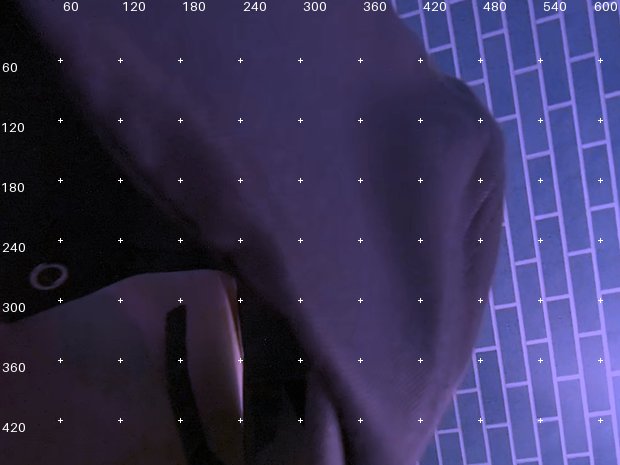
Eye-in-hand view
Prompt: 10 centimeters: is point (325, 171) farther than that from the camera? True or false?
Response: false

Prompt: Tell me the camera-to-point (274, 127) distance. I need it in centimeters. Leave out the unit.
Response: 7.2

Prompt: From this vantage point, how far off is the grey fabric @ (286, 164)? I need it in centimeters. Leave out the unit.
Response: 7.0

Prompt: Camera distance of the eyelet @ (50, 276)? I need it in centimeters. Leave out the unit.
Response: 9.3

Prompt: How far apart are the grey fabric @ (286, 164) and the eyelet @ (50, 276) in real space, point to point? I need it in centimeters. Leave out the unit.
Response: 6.5

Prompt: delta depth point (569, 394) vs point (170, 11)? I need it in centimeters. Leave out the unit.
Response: 47.8

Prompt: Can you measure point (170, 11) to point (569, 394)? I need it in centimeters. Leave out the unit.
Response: 72.1

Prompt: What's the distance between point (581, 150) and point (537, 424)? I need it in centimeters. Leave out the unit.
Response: 42.6

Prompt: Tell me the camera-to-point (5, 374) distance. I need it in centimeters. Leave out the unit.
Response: 8.9

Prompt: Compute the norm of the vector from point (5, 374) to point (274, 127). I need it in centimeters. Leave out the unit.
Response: 8.2

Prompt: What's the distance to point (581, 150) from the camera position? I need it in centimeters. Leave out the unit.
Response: 56.6

